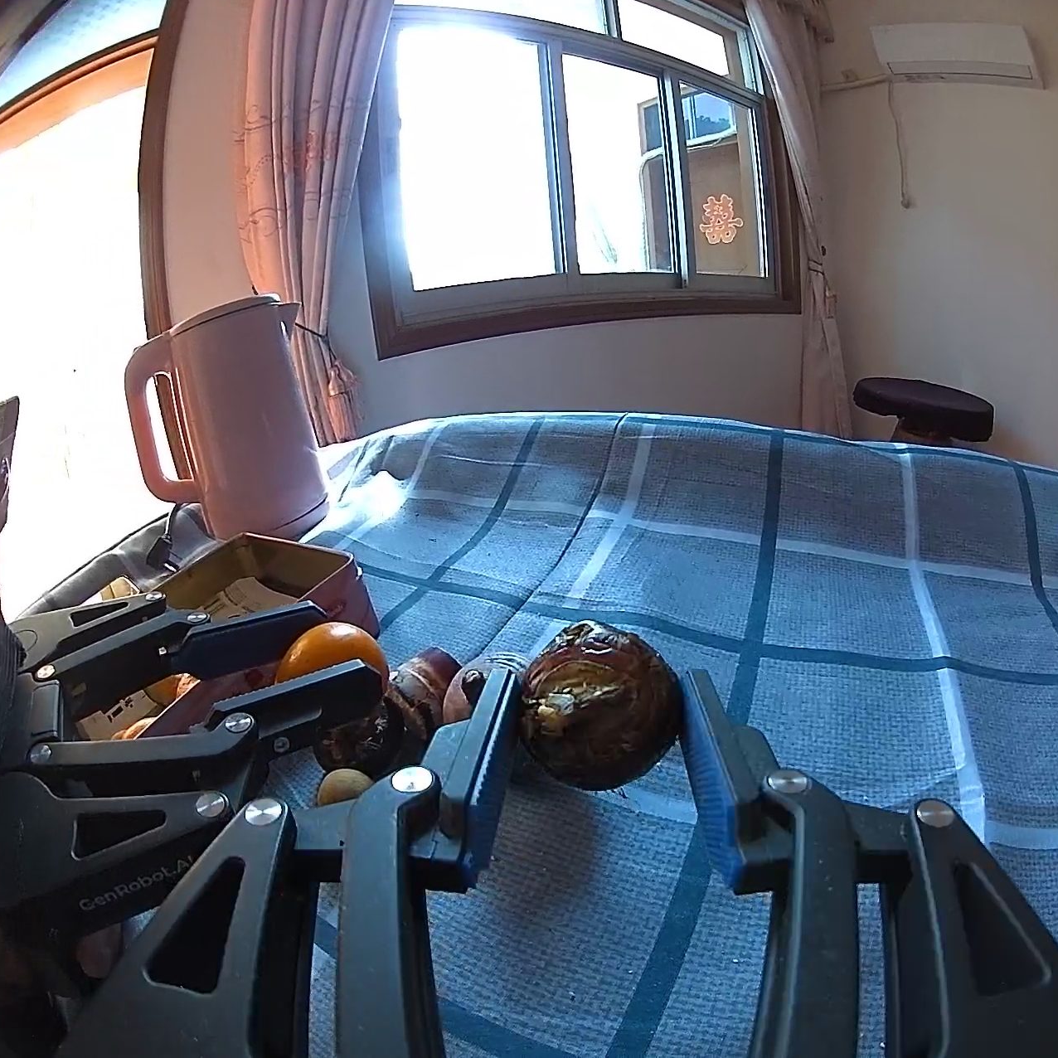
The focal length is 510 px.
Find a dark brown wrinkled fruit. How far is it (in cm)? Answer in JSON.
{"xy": [599, 715], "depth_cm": 10.1}
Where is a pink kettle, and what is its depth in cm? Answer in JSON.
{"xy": [249, 445], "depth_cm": 37.3}
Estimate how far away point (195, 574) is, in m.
0.279
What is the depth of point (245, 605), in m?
0.305
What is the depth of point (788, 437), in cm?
36.5
